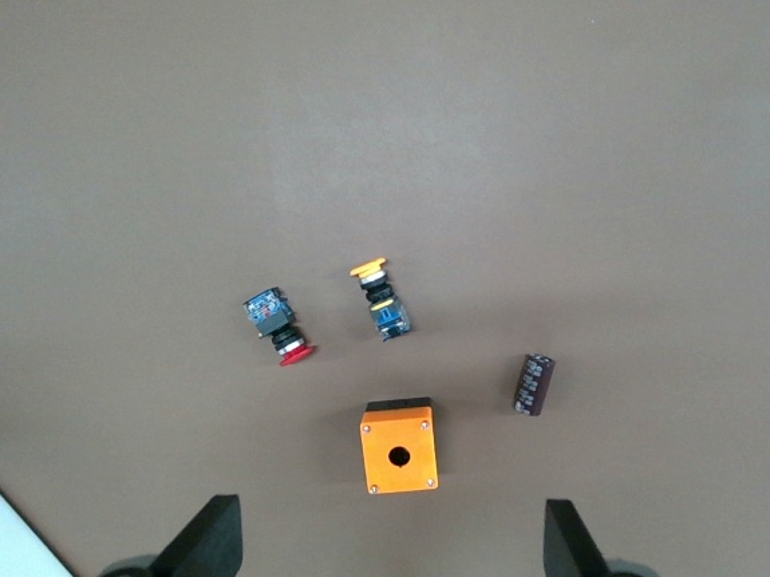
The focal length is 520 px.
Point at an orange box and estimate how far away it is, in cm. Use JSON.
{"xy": [397, 427], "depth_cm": 51.5}
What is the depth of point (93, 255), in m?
0.537
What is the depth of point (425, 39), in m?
0.497
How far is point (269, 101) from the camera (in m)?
0.507
